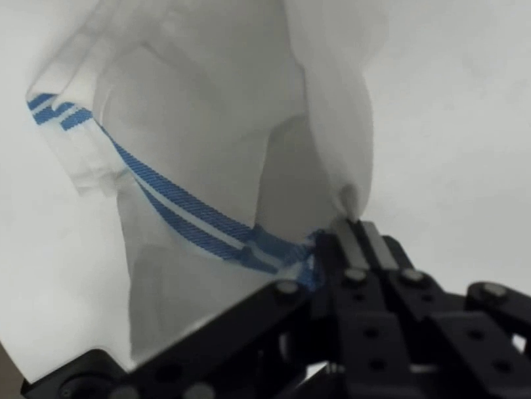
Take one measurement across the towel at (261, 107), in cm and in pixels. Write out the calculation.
Actual size ≈ 24.6 cm
Opposite edges: (75, 186), (368, 62)
Apparent size = √((368 - 75)² + (186 - 62)²) = 318 px
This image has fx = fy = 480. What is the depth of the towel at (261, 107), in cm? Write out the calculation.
Depth = focal length · actual size / apparent size = 480 · 24.6 / 318 = 37.1 cm
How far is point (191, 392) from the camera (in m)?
0.09
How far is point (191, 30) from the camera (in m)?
0.33
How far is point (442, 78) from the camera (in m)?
0.38
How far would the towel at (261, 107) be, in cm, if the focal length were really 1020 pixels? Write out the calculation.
Depth = focal length · actual size / apparent size = 1020 · 24.6 / 318 = 78.9 cm
